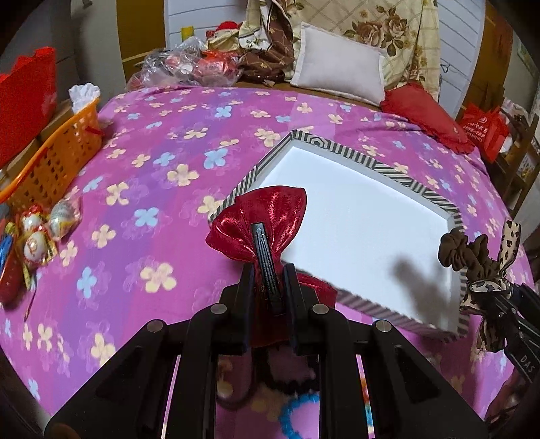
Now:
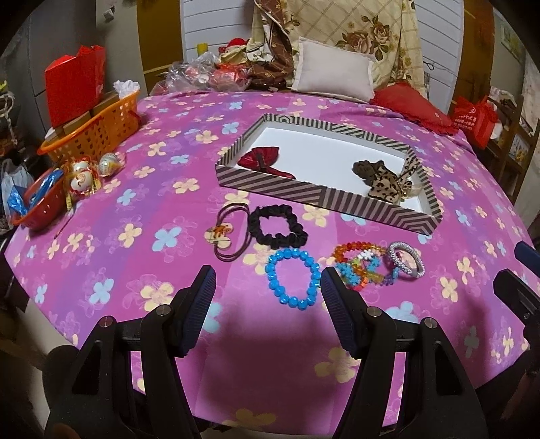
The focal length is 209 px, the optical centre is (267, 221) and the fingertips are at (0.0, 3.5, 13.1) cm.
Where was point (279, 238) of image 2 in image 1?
[294, 385]
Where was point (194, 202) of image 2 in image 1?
[173, 315]
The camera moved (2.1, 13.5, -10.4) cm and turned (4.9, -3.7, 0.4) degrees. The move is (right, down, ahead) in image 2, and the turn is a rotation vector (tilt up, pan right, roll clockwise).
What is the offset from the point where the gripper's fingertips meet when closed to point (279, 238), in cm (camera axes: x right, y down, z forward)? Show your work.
Same point in image 1: (294, 385)
Lens distortion: too large to triangulate
Depth by eye ≈ 22.5 cm
Right of the camera = (x - centre x) · depth / focal length = (279 - 267) · 22.5 / 209 = 1.3 cm
Down from the camera = (y - centre y) · depth / focal length = (238 - 221) · 22.5 / 209 = 1.8 cm
From the fingertips = (right, down, depth) - fingertips = (1.3, 1.8, 22.5) - (0.0, 3.5, 13.1) = (1.3, -1.7, 9.4) cm
Between the fingers? no
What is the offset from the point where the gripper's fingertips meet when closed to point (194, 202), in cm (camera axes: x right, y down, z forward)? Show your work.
Same point in image 1: (173, 315)
Lens distortion: too large to triangulate
Depth by eye ≈ 27.9 cm
Right of the camera ≈ -10.1 cm
Down from the camera ≈ -2.6 cm
From the fingertips = (right, down, depth) - fingertips = (-10.1, -2.6, 27.9) - (0.0, 3.5, 13.1) = (-10.1, -6.1, 14.8) cm
Between the fingers? no
